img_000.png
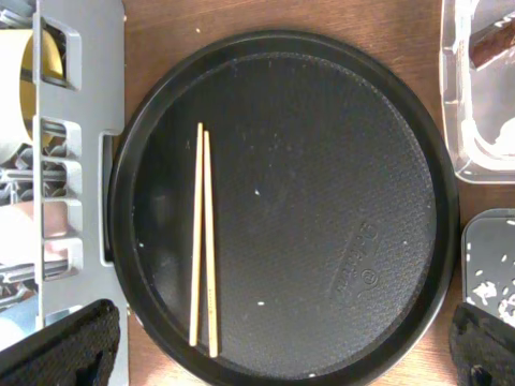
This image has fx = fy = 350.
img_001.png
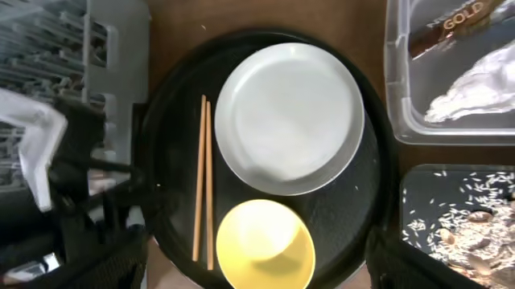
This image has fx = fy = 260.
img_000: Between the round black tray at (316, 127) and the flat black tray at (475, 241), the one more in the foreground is the flat black tray.
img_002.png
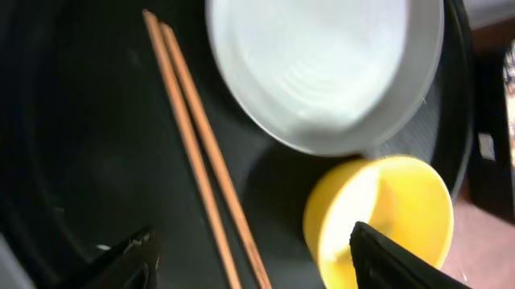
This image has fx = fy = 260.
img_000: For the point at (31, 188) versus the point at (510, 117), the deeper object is the point at (31, 188).
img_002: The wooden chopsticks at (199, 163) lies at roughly 18.3 cm from the camera.
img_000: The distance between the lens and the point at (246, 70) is 36.2 cm.
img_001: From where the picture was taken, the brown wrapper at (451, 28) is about 24.6 cm away.
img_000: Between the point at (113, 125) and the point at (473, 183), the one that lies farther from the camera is the point at (113, 125).
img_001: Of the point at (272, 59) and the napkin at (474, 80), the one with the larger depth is the point at (272, 59).
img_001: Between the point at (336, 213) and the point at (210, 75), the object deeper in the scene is the point at (210, 75).
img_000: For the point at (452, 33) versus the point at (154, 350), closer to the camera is the point at (452, 33).
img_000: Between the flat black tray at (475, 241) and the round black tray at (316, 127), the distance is 17.1 cm.
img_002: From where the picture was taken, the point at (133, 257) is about 7.5 cm away.
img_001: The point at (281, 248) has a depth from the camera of 33.6 cm.
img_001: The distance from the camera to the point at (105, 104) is 36.1 cm.
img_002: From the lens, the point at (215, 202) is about 19.2 cm away.
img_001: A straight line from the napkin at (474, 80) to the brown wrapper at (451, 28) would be 5.5 cm long.
